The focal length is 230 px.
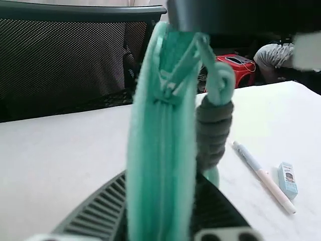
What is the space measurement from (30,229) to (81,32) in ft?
1.30

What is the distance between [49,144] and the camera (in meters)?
0.35

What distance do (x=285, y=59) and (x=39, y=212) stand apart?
4.319ft

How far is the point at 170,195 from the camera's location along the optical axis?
0.09m

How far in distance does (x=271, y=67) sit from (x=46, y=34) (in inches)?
46.47

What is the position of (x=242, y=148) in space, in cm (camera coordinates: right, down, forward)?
(12.3, 4.0, 34.2)

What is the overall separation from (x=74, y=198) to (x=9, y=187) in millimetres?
88

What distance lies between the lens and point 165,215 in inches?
3.61

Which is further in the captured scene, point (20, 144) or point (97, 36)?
point (97, 36)

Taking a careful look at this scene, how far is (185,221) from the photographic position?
0.300 feet

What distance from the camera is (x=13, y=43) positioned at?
1.498 ft

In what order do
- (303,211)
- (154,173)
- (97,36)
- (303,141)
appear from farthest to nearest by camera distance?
(97,36) → (303,141) → (303,211) → (154,173)

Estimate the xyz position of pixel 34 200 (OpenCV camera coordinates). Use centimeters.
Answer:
(-15.1, 9.3, 27.1)

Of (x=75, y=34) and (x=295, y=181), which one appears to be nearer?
(x=295, y=181)

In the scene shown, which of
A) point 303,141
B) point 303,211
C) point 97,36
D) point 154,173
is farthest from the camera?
point 97,36

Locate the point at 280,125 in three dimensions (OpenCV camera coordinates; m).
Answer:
(0.208, 0.006, 0.396)

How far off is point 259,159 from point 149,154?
11.21 inches

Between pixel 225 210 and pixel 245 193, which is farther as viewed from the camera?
pixel 245 193

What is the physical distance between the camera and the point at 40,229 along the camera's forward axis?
0.24m

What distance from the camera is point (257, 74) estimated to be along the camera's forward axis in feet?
4.43

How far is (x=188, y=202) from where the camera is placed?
0.09 metres

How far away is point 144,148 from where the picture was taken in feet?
0.30

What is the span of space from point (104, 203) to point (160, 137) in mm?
38
